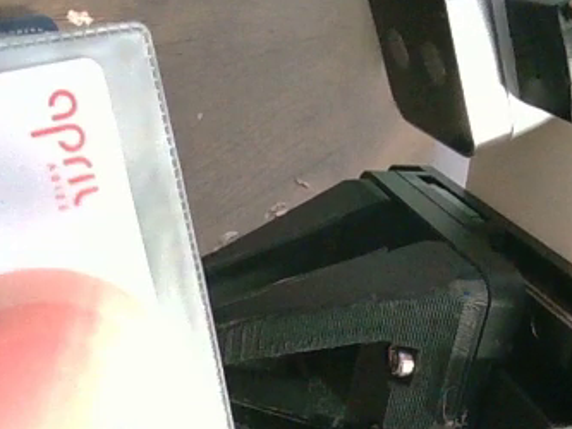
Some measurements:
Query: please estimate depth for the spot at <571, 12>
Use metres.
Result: I'd say 0.118 m.
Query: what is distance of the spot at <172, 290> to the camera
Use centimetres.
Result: I'd say 12.8 cm.
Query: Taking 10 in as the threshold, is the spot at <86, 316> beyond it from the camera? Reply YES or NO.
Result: NO
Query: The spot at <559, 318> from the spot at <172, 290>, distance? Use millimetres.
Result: About 76 mm, straight-line.
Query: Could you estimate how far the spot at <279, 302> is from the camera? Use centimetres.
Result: Maybe 13.9 cm.
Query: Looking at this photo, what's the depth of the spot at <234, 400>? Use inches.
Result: Close to 6.0 in.
